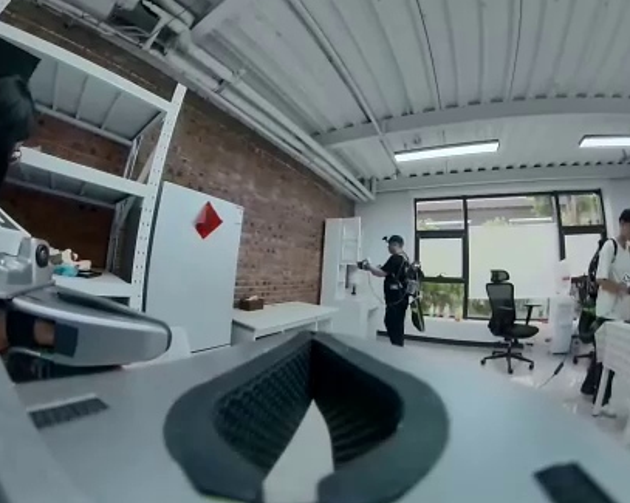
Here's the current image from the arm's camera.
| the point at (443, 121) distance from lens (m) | 1.92 |
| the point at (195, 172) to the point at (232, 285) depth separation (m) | 0.32 |
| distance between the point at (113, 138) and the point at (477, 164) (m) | 4.22 |
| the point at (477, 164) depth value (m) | 2.96 |
